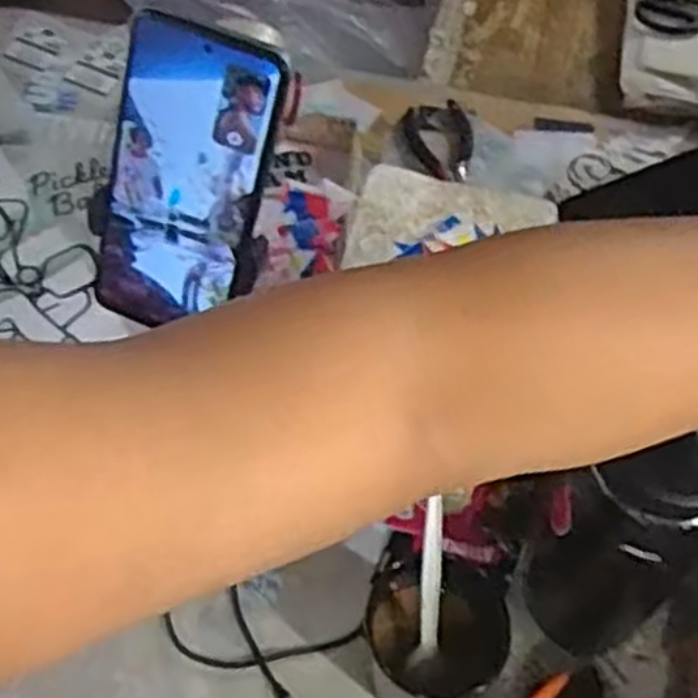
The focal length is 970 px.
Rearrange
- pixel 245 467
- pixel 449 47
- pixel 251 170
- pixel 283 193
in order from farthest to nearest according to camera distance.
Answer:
pixel 449 47 > pixel 283 193 > pixel 251 170 > pixel 245 467

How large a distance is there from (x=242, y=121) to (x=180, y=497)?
0.213 meters

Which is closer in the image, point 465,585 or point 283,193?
point 465,585

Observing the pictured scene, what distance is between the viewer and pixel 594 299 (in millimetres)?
330

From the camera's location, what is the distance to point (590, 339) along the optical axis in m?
0.330

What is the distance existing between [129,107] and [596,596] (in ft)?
1.422

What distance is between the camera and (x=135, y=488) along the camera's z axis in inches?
9.79

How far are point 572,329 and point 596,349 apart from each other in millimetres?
11

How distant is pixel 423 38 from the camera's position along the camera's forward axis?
3.237 ft

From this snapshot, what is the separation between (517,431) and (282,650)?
0.392m

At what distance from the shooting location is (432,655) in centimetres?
61.3

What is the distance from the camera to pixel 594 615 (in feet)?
2.150

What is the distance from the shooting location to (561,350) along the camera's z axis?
1.072ft

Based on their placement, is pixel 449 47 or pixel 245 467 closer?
pixel 245 467

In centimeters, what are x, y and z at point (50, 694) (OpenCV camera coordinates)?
(-19.7, 22.6, 64.5)

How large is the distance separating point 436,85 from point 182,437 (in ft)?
2.354

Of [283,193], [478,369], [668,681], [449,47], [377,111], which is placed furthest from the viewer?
[449,47]

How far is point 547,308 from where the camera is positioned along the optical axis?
32.7cm

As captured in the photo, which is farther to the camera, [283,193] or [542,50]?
[542,50]

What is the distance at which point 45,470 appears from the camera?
232 mm

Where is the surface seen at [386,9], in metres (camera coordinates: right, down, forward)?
(0.042, -0.366, 1.024)

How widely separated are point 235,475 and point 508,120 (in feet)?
2.272

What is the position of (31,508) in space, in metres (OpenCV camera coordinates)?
(-0.075, 0.038, 0.227)
